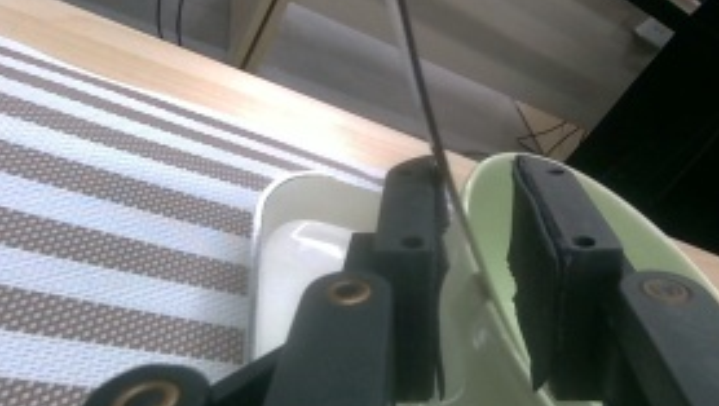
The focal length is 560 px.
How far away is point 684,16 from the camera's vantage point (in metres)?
1.06

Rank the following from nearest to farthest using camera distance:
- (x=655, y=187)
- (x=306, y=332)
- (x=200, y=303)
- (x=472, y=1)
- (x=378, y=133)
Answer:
(x=306, y=332), (x=200, y=303), (x=378, y=133), (x=655, y=187), (x=472, y=1)

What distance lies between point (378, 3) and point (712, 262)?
3.659 ft

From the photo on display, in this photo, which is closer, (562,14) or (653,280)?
(653,280)

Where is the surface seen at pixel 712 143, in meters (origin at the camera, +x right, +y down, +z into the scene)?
(0.817, -0.136, 1.209)

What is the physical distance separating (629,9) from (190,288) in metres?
1.61

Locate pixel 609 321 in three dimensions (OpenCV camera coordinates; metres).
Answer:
(0.033, 0.016, 0.073)

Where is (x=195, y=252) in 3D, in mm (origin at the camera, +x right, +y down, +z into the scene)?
(-50, 15, 180)

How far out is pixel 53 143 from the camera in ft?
0.60

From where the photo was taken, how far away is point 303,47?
66.62 inches

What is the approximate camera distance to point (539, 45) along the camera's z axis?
1527mm

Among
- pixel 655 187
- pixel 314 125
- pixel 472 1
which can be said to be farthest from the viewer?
pixel 472 1

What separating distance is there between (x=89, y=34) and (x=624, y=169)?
1266 mm

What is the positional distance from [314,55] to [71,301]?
1610 millimetres

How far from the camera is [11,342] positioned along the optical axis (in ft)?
0.46

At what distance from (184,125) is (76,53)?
0.06 meters

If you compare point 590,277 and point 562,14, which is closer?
point 590,277

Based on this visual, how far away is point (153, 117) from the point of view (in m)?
0.22

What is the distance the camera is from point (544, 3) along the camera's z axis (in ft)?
4.66

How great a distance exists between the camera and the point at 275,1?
136.0cm

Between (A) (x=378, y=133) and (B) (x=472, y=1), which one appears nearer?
(A) (x=378, y=133)

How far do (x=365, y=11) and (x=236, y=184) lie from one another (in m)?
1.28

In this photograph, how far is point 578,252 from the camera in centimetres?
7.3
